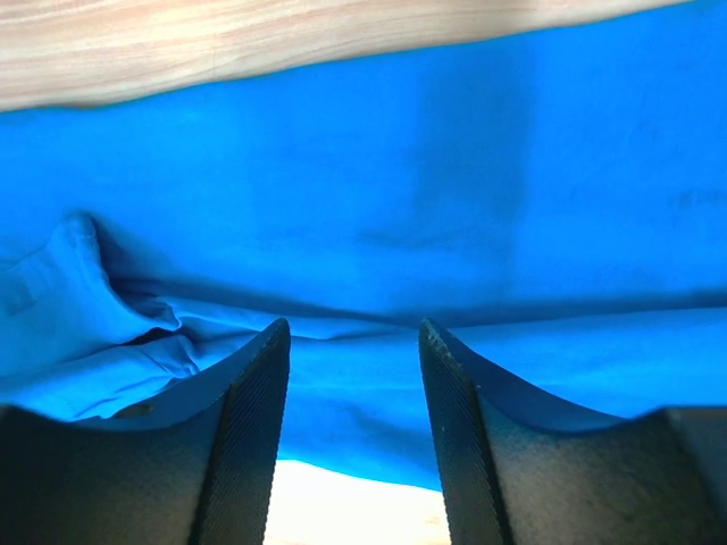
Q: Is the spot at (198, 521) or is the spot at (705, 343) the farther one from the camera?
A: spot at (705, 343)
Q: What is the distance between the camera and the spot at (235, 133)? Measure in cm.
A: 17.1
Q: Let me know how far beyond the spot at (712, 245) the spot at (22, 168) sits along the viewing direction. Measure in cm.
A: 6.4
Q: Find the distance between the spot at (280, 328) and the camera. Measure in cm.
A: 13.2
